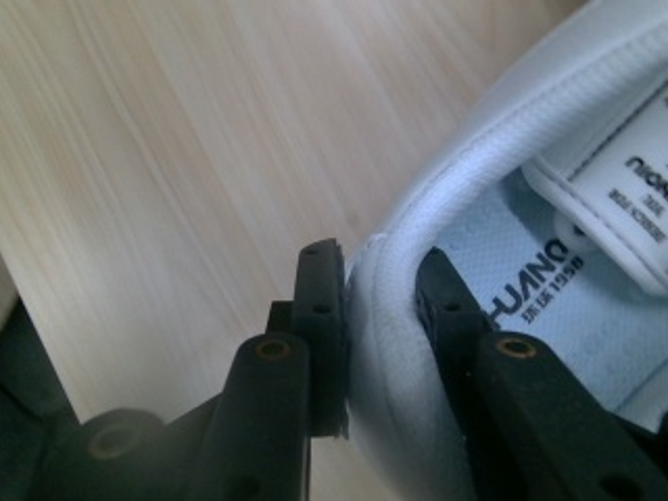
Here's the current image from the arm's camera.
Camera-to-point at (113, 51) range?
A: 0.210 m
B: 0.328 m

A

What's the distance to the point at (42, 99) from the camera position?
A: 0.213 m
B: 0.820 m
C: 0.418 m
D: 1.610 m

A

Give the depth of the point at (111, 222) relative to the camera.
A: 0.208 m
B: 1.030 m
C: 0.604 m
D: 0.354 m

A

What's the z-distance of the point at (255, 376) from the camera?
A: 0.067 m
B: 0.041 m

A

